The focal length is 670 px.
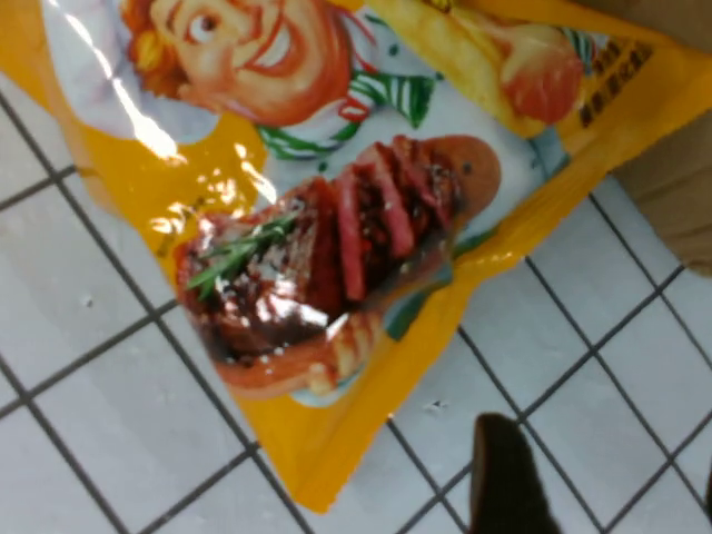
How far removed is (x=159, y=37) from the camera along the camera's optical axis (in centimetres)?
13.8

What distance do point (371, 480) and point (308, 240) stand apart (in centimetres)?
9.1

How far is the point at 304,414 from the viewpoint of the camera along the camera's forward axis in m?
0.164

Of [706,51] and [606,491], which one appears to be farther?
[606,491]

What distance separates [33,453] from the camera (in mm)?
178

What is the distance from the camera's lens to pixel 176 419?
0.626ft

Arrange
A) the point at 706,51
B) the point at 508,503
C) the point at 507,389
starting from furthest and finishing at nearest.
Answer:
the point at 507,389 > the point at 706,51 > the point at 508,503

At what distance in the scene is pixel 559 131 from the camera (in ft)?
0.551

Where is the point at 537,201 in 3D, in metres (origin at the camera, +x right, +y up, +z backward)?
(0.051, 0.022, -0.187)

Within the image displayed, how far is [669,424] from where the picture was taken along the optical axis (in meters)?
0.247

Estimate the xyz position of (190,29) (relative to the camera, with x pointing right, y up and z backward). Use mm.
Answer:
(-33, 51, -138)

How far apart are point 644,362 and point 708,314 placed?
1.51 inches

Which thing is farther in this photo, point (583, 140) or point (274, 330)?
point (583, 140)

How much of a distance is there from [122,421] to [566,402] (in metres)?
0.145

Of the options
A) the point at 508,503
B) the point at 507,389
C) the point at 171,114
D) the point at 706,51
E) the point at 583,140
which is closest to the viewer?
the point at 508,503

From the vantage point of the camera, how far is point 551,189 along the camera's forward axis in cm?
18.9

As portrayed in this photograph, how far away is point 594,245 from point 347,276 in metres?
0.136

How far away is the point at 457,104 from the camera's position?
153 millimetres

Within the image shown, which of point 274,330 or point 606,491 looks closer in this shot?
point 274,330

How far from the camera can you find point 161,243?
0.491 ft

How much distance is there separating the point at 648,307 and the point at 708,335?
1.14 inches

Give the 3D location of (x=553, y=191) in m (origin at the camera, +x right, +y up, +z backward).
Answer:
(0.056, 0.025, -0.190)

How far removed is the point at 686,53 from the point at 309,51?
11.7cm
